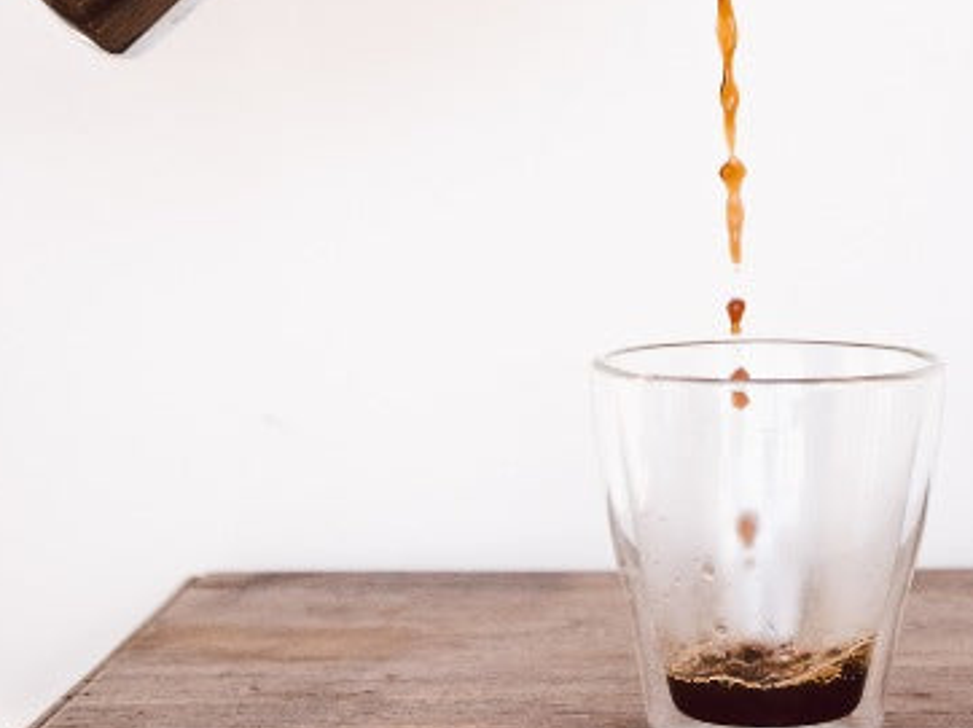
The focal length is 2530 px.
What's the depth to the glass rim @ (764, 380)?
58.0 centimeters

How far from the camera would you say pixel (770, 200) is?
77.6 centimeters

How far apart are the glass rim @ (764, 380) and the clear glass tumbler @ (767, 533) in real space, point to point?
4.0 centimeters

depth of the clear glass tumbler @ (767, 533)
59.5 centimeters

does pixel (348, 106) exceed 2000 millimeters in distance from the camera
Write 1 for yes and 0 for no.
0

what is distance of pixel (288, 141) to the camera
78.1 centimeters

